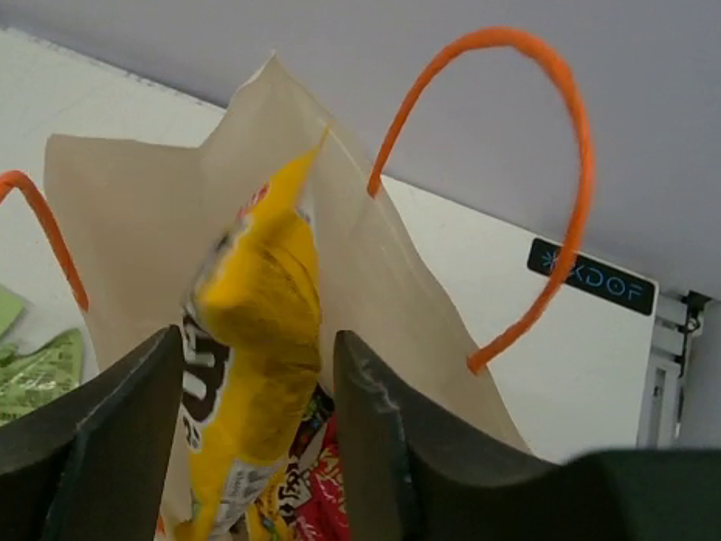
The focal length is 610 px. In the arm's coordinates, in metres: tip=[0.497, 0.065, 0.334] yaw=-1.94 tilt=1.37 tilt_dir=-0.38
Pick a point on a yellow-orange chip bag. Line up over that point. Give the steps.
Yellow-orange chip bag: at (245, 414)
Where the gripper would land: (257, 344)
Offset right in the image ≈ -0.002 m
Offset up in the image ≈ -0.011 m
Image right, in the arm's axes = (cos(yaw), sin(yaw)) = (cos(-1.94), sin(-1.94)) = (-0.361, -0.933)
Image up, in the arm's axes = (-sin(yaw), cos(yaw)) = (0.933, -0.361)
Move = offset right * image right + offset up * image up = -0.002 * (-0.361, -0.933) + (-0.011) * (0.933, -0.361) = (-0.010, 0.006) m
Target = tip + move = (0.497, 0.065) + (-0.010, 0.006) = (0.487, 0.071) m
Length of the move = sqrt((-0.010)^2 + 0.006^2) = 0.012 m
Lined up already (within 0.02 m)? 0.012 < 0.02, so yes
